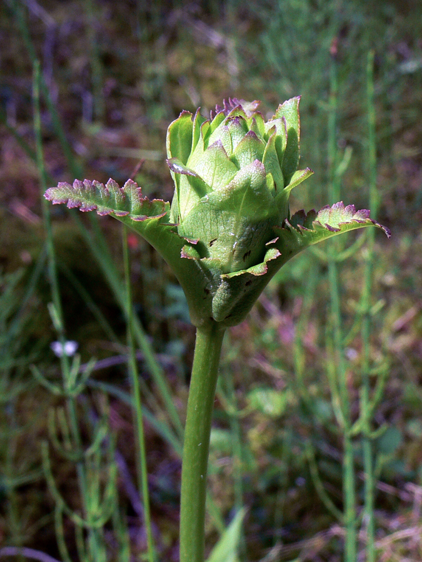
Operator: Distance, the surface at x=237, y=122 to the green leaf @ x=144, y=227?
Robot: About 2.8 cm
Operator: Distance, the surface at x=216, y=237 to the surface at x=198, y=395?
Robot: About 3.7 cm
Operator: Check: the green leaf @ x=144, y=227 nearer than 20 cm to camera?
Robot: Yes
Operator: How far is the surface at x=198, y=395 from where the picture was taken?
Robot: About 17.3 cm
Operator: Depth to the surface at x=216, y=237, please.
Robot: About 16.0 cm
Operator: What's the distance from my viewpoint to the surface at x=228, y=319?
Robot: About 17.1 cm
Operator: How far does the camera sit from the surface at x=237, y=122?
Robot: About 15.7 cm
